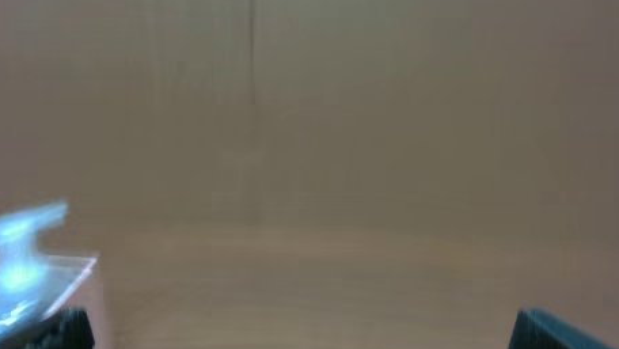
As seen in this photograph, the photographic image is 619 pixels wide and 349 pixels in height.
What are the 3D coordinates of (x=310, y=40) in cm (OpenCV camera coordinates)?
(0.1, -17.7, 57.9)

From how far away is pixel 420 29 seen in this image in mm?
568

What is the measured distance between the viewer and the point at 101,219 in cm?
68.8

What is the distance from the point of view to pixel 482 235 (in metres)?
0.668

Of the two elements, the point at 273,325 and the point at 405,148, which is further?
the point at 405,148

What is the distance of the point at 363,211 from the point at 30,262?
44.5cm

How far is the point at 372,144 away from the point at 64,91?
1.471 feet

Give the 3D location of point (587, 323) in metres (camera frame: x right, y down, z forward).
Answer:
(0.303, 0.163, 0.488)

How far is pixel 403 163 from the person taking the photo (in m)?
0.634

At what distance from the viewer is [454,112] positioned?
60.4 cm

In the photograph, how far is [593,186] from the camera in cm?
63.2

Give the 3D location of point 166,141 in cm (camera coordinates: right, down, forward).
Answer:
(-21.1, -4.8, 64.1)

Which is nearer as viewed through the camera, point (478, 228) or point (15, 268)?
point (15, 268)

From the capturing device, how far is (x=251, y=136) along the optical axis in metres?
0.632

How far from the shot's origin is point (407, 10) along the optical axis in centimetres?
56.0

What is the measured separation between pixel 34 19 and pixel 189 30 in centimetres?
21.6

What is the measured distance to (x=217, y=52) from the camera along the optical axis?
0.590 metres

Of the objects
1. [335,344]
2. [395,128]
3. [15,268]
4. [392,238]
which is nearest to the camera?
[15,268]

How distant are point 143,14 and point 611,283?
2.280 feet

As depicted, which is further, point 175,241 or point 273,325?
point 175,241

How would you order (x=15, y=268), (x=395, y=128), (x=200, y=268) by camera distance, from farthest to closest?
(x=395, y=128)
(x=200, y=268)
(x=15, y=268)

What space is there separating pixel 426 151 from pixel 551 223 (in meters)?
0.220

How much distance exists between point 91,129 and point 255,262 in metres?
0.315
